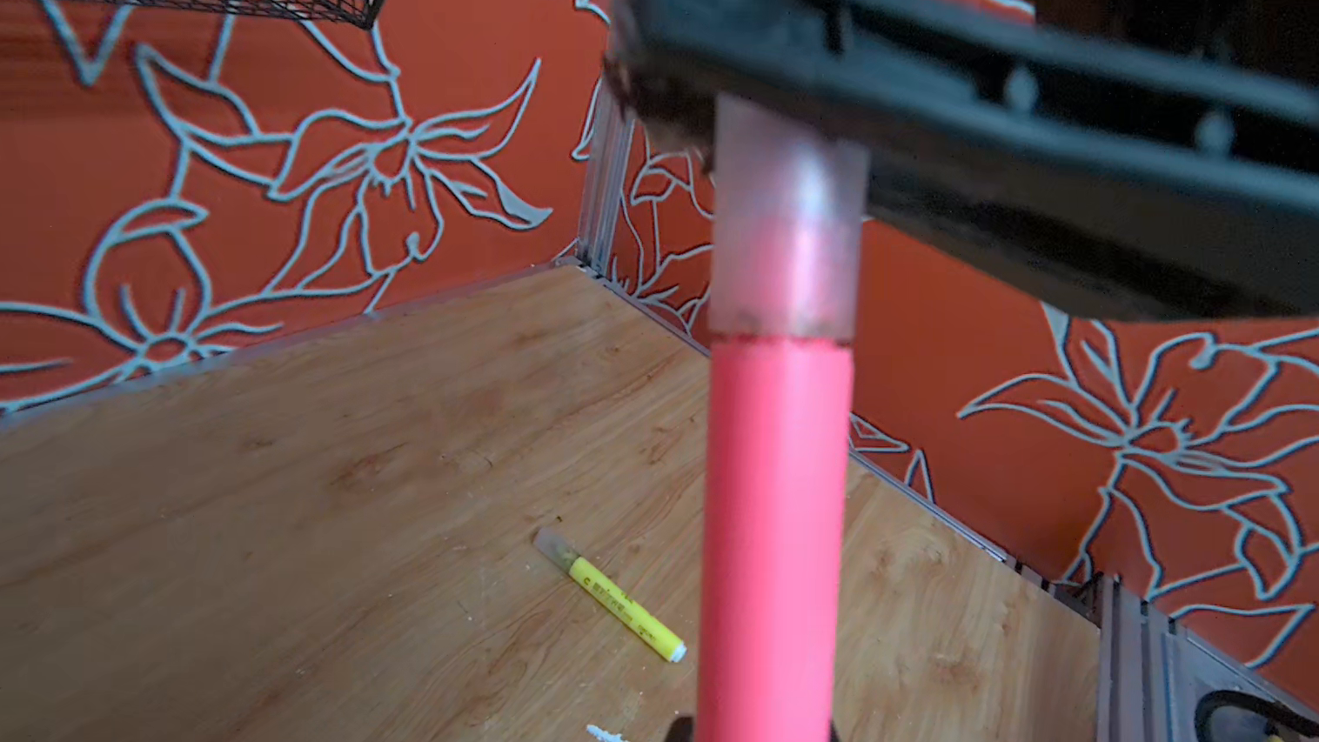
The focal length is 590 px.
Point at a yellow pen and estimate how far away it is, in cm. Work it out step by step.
Location: (552, 543)
Endpoints: (538, 532), (682, 658)
Apparent span = sqrt((682 - 538)^2 + (658 - 532)^2) = 191 px
Actual span ≈ 13.6 cm
Distance from the camera = focal length * actual span / apparent span = 590 * 13.6 / 191 = 42.0 cm
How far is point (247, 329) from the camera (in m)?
0.50
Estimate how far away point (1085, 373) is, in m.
0.57
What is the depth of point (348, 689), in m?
0.33
